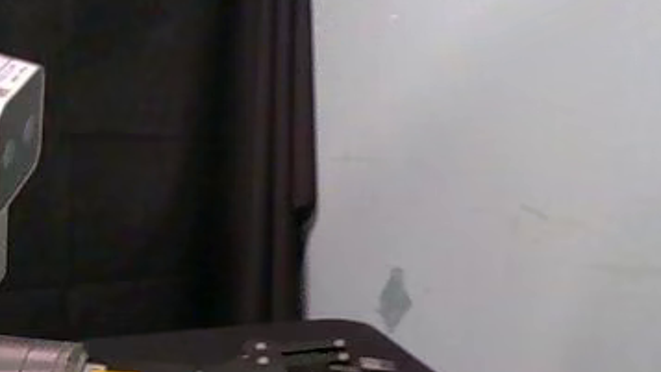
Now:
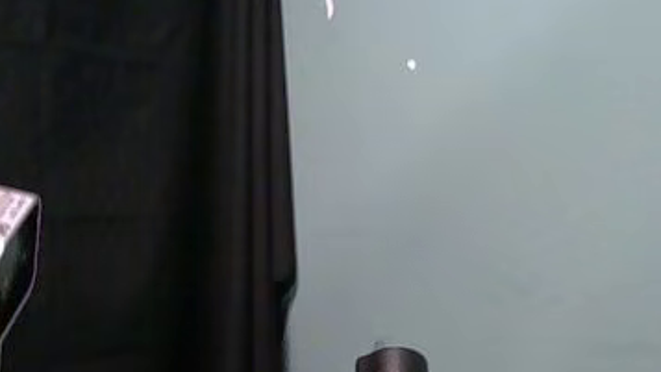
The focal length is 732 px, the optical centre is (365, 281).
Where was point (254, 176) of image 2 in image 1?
[277, 100]
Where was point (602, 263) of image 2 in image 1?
[625, 184]
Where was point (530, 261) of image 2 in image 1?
[551, 184]
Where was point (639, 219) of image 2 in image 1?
out of view
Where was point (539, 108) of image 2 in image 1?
[568, 23]
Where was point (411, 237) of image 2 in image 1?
[432, 161]
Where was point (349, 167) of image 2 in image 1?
[372, 91]
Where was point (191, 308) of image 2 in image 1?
[211, 232]
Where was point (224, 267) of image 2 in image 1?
[245, 191]
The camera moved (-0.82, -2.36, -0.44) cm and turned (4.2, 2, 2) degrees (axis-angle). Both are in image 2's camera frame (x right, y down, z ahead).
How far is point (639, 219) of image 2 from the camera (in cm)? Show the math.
Match in image 1: out of view, so can't triangulate
Depth ≈ 49.6 cm
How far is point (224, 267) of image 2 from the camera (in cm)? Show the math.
Match in image 1: (245, 191)
Lens distortion: small
With the camera's turn undone = (245, 191) rotated by (-4.2, -2, -2) degrees = (217, 249)
Parallax in y = 249 - 267 = -18 px
Pixels from centre = 249 - 281 = -32 px
Depth = (focal length * move down - pixels from centre * move ahead) / parallax = (732 * (-2.36) - (-32) * (-0.44)) / (-18) = (-1727.52 - 14.08) / (-18) = -1741.6 / (-18) = 96.8 cm
